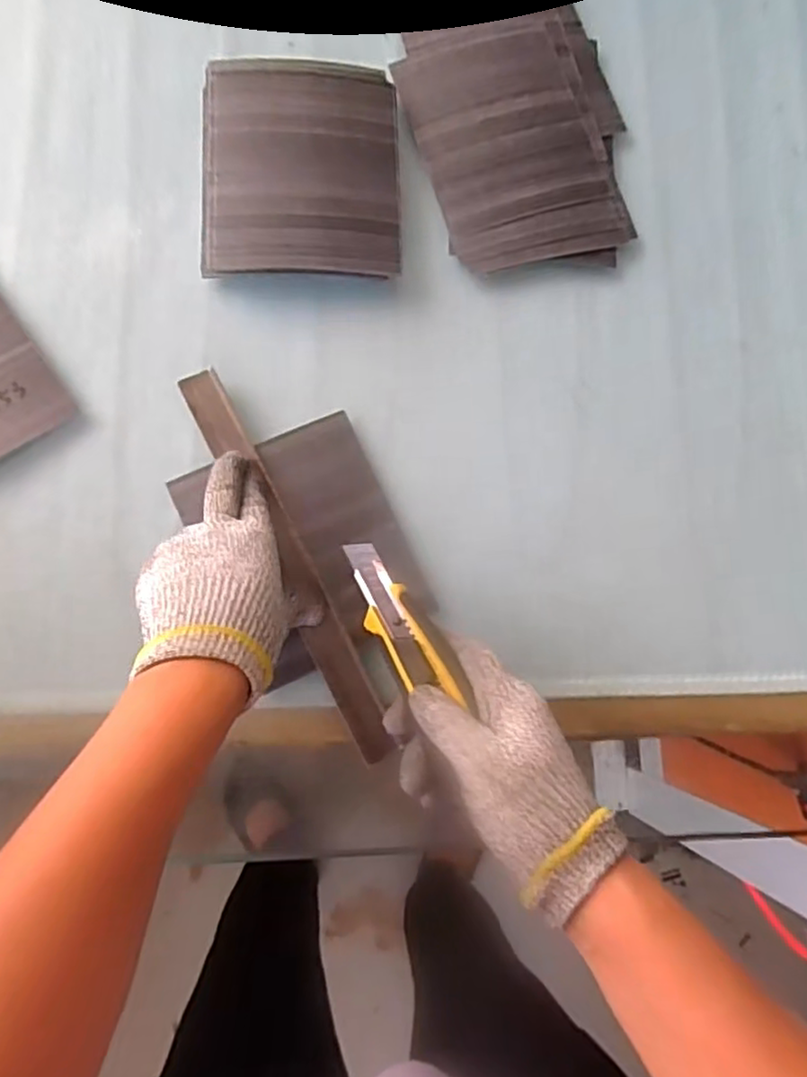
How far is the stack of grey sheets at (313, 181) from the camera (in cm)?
49.1
